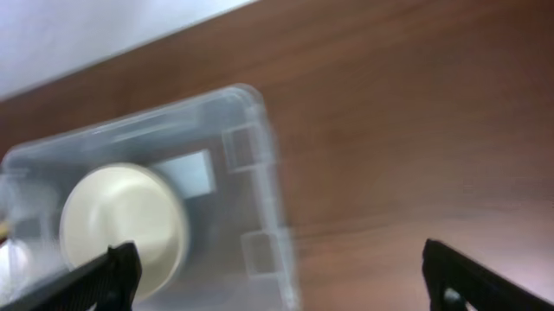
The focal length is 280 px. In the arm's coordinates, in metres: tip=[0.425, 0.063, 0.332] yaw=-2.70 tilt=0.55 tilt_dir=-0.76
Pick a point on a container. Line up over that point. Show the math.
Container: pixel (201, 139)
Where the gripper would land: (324, 196)
Error right in the picture ≈ -0.208 m
Error up in the picture ≈ 0.092 m
Picture right, in the arm's axes = (cos(yaw), sin(yaw)) = (cos(-2.70), sin(-2.70)) = (-0.904, -0.427)
Picture up, in the arm's axes = (-sin(yaw), cos(yaw)) = (0.427, -0.904)
Move = error right · picture right + error up · picture up = -0.208 · (-0.904, -0.427) + 0.092 · (0.427, -0.904) = (0.227, 0.006) m
Goal = tip + move = (0.425, 0.063) + (0.227, 0.006) = (0.652, 0.069) m
Distance to move = √(0.227² + 0.006²) = 0.227 m
Lined up to begin with (within 0.02 m)? 0.227 ≥ 0.02, so no
